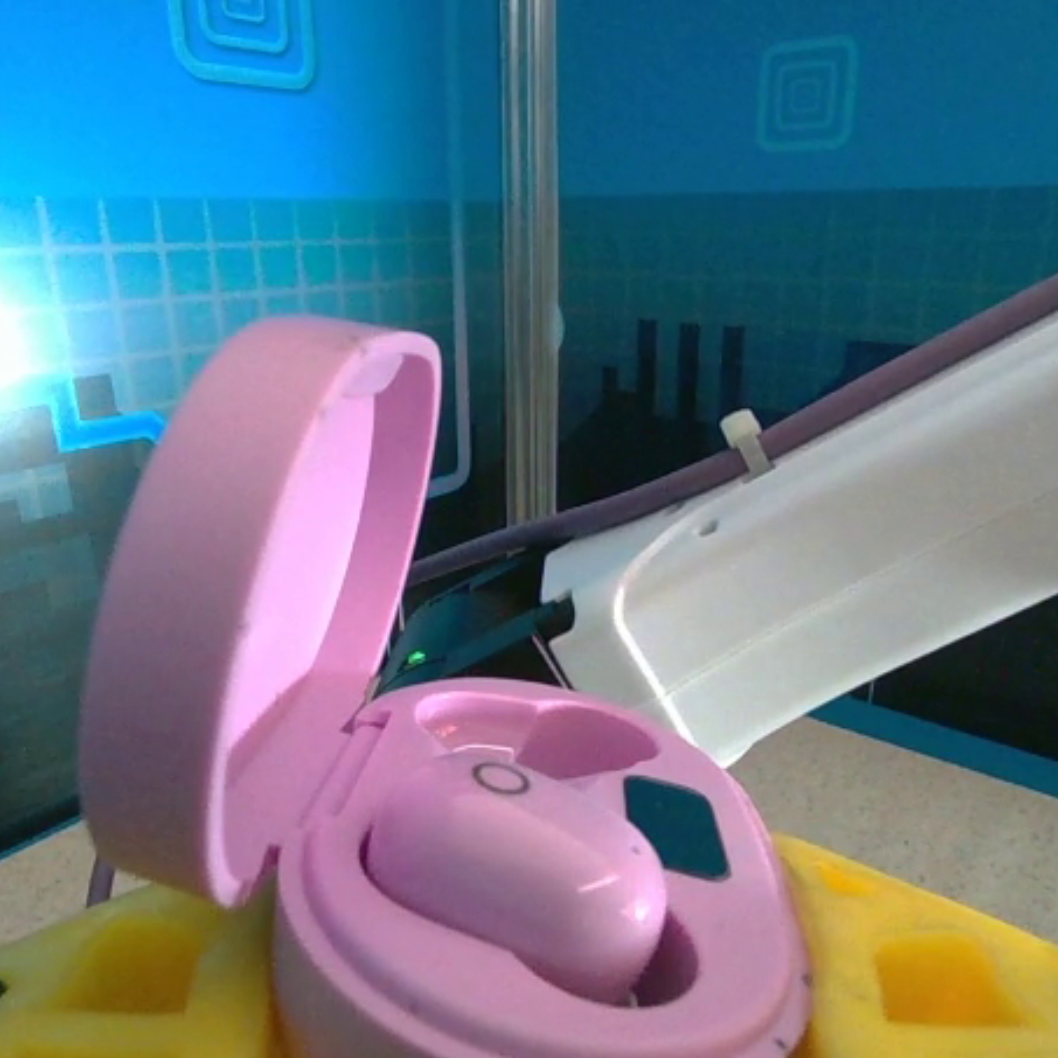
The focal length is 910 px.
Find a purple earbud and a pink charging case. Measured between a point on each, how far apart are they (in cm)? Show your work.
Purple earbud: pixel (489, 846), depth: about 6.0 cm
Pink charging case: pixel (209, 760), depth: about 5.3 cm
Offset across the image: about 1.8 cm
Depth offset = 6.0 - 5.3 = 0.7 cm
Total distance = sqrt(offset across the image^2 + depth offset^2) = sqrt(1.8^2 + 0.7^2) = 1.9 cm
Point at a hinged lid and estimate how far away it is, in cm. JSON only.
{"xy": [265, 543], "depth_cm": 5.1}
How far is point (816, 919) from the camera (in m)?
0.068
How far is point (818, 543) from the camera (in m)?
0.194
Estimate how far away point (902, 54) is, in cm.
62.8
